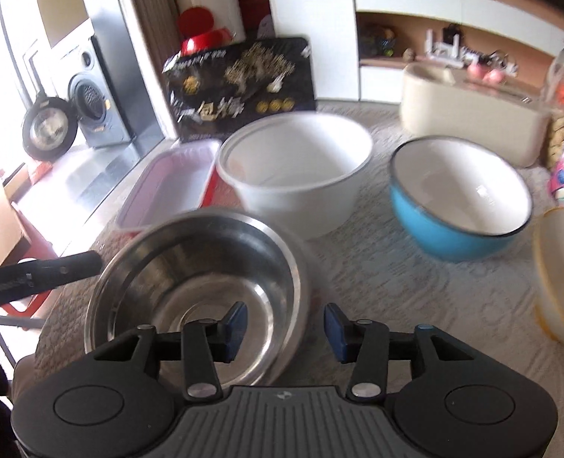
**How far is the spot at (227, 203) from where the picture was taken (mm)?**
335

**How far is the spot at (332, 200) from where the picture was taken (mm)?**
224

**How far is the spot at (410, 125) from where the picture was taken (mm)?**
371

**How far is the spot at (259, 106) from where the picture was taken (mm)?**
393

